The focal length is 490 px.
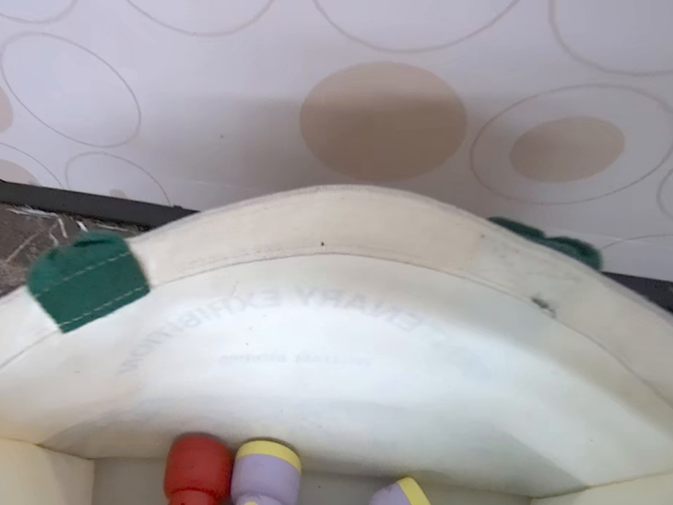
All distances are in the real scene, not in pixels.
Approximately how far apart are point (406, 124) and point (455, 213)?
0.169 meters

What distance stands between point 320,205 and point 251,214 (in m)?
0.026

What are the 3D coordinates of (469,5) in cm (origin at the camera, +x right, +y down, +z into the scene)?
(5.8, -10.7, 26.9)

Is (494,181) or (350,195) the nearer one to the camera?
(350,195)

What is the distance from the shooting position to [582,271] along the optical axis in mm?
172

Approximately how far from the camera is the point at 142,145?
38.5cm

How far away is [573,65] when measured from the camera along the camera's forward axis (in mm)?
295

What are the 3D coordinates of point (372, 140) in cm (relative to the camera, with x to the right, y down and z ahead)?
(2.0, -6.8, 35.4)

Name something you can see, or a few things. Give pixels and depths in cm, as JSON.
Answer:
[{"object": "tote bag", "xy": [288, 353], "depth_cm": 25.4}]

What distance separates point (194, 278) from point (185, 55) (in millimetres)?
169

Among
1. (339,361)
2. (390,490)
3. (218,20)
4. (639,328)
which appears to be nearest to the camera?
(639,328)

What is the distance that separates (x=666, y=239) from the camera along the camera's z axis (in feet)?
1.342

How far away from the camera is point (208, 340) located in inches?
9.36

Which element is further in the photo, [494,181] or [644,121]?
[494,181]

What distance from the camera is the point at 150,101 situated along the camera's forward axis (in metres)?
0.343

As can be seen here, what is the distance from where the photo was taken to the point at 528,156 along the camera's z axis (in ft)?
1.158

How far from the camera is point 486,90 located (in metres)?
0.312

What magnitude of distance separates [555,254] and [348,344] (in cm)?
10.6
